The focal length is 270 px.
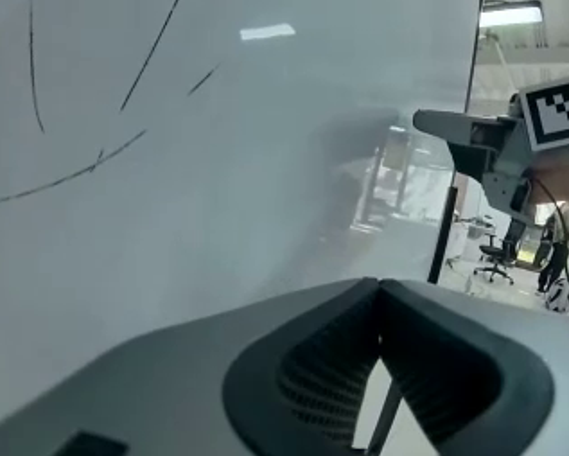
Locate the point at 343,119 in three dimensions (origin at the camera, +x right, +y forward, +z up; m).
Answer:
(0.057, 0.259, 0.110)

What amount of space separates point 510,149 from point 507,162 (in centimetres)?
1.3

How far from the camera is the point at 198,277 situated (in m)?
0.220

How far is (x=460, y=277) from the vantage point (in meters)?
4.054

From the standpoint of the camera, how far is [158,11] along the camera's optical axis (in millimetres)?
131

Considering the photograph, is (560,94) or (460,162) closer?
(560,94)

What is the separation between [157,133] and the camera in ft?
0.539

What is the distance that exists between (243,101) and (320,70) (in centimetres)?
8.5

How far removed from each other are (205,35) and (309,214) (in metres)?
0.182

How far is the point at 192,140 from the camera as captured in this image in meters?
0.180

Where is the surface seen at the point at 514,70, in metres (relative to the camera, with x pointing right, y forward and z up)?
(2.906, 2.211, 1.919)

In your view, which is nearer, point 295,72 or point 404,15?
point 295,72

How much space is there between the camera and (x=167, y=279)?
20.4 centimetres

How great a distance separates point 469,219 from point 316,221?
5.554m

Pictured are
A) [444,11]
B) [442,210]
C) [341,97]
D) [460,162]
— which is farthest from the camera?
[442,210]

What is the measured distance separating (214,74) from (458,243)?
19.434 ft

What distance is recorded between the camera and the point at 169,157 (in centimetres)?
17.5

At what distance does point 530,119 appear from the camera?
0.510 feet

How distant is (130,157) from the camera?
16.0cm

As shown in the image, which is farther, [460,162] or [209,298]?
[460,162]

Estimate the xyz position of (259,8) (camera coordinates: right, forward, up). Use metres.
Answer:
(-0.030, 0.162, 0.155)

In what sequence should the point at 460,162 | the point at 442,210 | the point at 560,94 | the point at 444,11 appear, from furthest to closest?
the point at 442,210
the point at 444,11
the point at 460,162
the point at 560,94

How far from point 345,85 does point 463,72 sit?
43.8 centimetres
